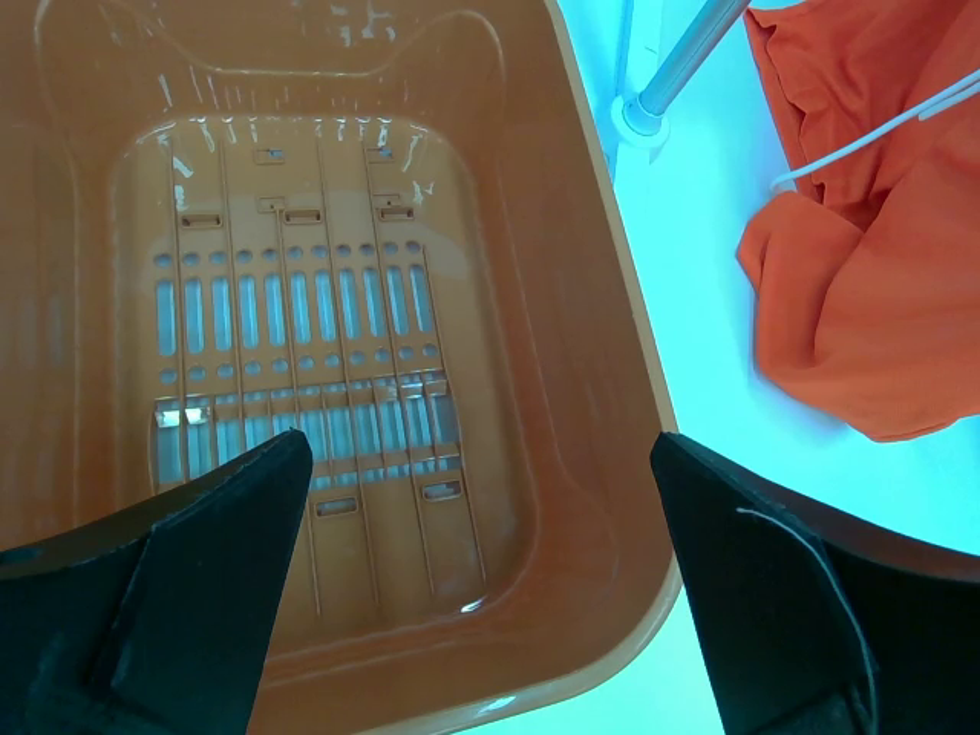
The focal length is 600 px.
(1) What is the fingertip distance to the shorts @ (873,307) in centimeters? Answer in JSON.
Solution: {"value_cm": 40.2}
